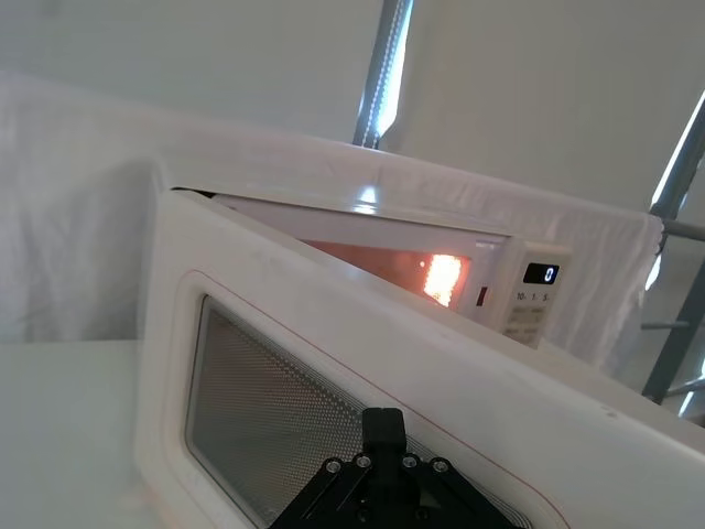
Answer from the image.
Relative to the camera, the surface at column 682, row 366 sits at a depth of 1847 mm.
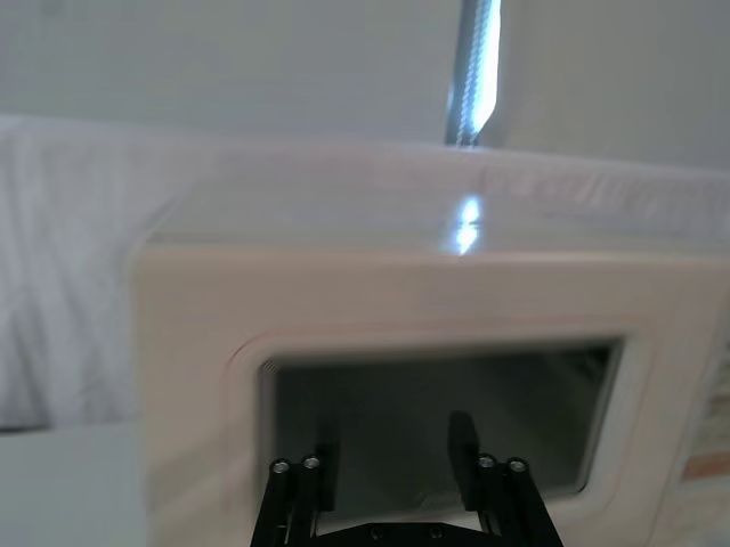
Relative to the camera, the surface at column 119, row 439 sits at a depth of 451 mm.
